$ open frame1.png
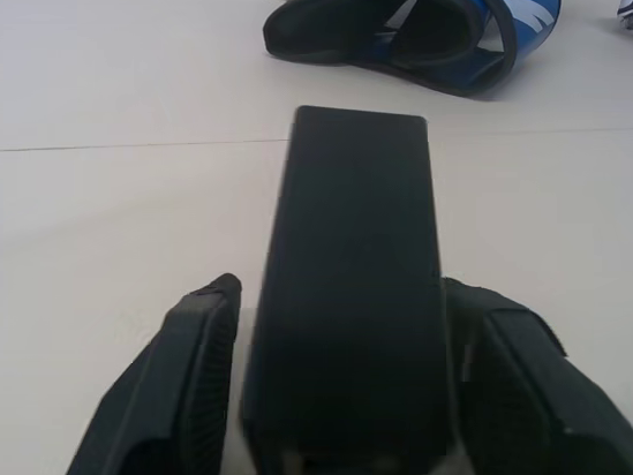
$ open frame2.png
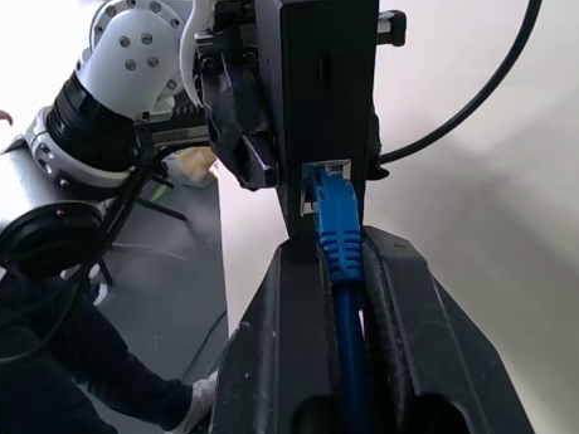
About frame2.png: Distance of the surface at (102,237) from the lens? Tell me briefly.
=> Approximately 30.4 centimeters.
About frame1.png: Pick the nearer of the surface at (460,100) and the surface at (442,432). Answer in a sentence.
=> Pretty sure it's the surface at (442,432).
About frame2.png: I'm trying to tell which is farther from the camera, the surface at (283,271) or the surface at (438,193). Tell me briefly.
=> Farther: the surface at (438,193)
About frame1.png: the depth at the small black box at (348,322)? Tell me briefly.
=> 7.4 centimeters from the camera.
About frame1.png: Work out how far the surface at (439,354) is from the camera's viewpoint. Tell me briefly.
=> Close to 7.2 centimeters.
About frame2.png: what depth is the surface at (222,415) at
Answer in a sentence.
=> Its depth is about 6.0 centimeters.
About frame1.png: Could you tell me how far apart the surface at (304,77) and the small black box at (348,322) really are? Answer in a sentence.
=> It comes to 17.9 centimeters.
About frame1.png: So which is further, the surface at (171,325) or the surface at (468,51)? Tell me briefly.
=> Looks like the surface at (468,51).
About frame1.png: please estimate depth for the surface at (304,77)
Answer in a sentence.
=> Its depth is about 22.6 centimeters.
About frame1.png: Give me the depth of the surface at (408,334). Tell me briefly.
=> 7.3 centimeters from the camera.
